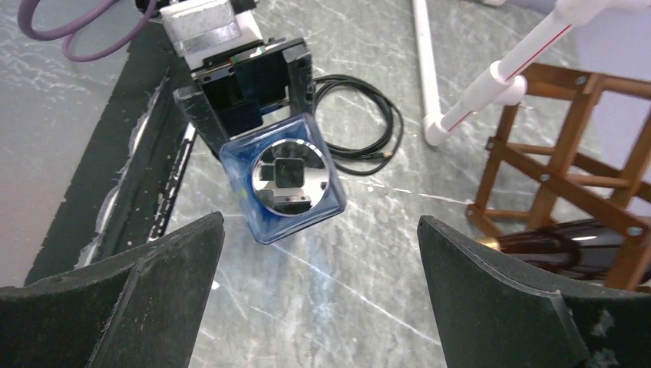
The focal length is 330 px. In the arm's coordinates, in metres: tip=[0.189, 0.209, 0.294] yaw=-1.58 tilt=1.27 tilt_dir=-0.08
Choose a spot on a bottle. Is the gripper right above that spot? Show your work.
Bottle: pixel (570, 248)
Spot straight below the gripper: (274, 285)
Offset right in the picture ≈ 0.292 m
Offset up in the picture ≈ 0.028 m
Picture right, in the arm's axes = (cos(yaw), sin(yaw)) = (cos(-1.58), sin(-1.58)) = (-0.009, -1.000)
Picture up, in the arm's axes = (-sin(yaw), cos(yaw)) = (1.000, -0.009)
Move = offset right × picture right + offset up × picture up = 0.292 × (-0.009, -1.000) + 0.028 × (1.000, -0.009) = (0.025, -0.292) m
New position = tip + move = (0.189, 0.209) + (0.025, -0.292) = (0.214, -0.083) m
Length of the move = √(0.025² + (-0.292)²) = 0.293 m
Lined up (within 0.02 m)? 0.293 ≥ 0.02, so no
